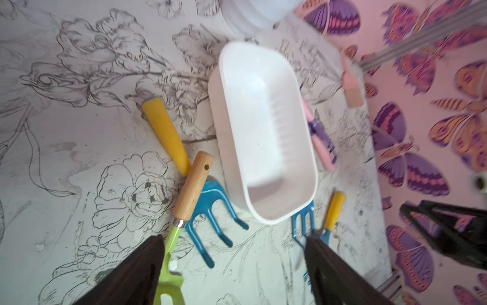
- Test item: indicate whether the yellow handle at (153, 106) is located left or right of the gripper. Answer in a sentence.
- Aligning the TCP with the yellow handle at (153, 106) requires a shift to the left.
- I want to point straight at the yellow handle at (153, 106). In my camera view, up or down? Answer in a sentence.
- Judging by the wrist camera, the tool tip reaches alignment with the yellow handle at (153, 106) by moving up.
- Is the white storage box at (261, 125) on the left or right of the gripper as seen in the photo? Answer in a sentence.
- Relative to my fingers, the white storage box is on my right.
- For the wooden handle at (190, 194), what's the left/right correction for the gripper? Answer in a sentence.
- Centering the tool tip on the wooden handle at (190, 194) calls for a sideways translation of 2.1 in to the left.
- Would the gripper still be short of the yellow handle at (153, 106) after advancing 4 in in the direction it points? Reply YES or NO.
- YES.
- How deep is the wooden handle at (190, 194) relative to the fingertips, in the gripper's pointing direction? Answer in a sentence.
- The approach-axis offset between the TCP and the wooden handle at (190, 194) is 3.8 in.
